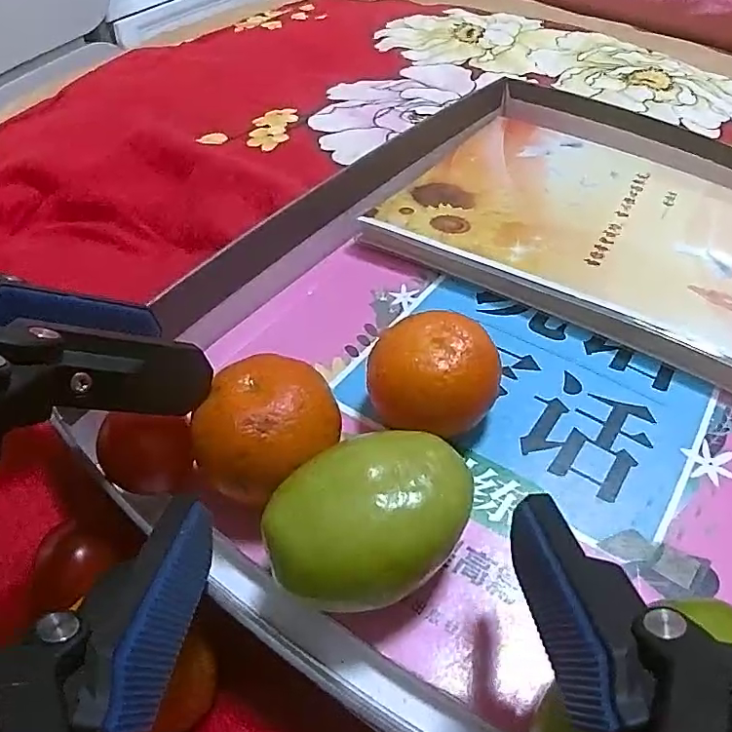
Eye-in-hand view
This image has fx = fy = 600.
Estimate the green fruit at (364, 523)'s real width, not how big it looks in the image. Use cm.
About 5.0 centimeters, judging by the image.

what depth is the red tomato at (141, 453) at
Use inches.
6.0 inches, roughly.

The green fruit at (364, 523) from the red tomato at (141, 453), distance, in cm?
About 6.7 centimeters.

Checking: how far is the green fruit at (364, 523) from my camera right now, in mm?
About 124 millimeters.

